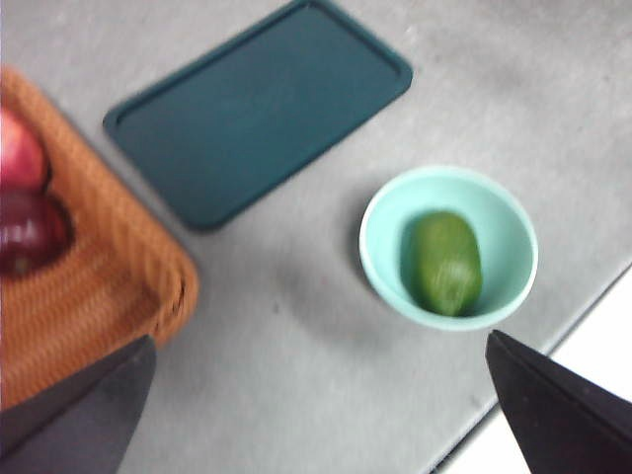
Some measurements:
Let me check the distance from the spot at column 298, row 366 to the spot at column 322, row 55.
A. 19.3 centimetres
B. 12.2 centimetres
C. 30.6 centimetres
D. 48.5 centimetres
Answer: C
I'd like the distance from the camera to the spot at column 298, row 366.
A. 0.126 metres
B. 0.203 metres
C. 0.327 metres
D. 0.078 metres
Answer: C
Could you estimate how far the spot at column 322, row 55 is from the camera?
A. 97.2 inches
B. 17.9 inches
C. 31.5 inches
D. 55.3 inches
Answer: B
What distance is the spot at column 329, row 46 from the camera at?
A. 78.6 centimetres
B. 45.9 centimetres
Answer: B
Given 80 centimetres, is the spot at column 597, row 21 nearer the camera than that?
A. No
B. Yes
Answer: B
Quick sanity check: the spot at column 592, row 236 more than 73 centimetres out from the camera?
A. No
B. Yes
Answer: A
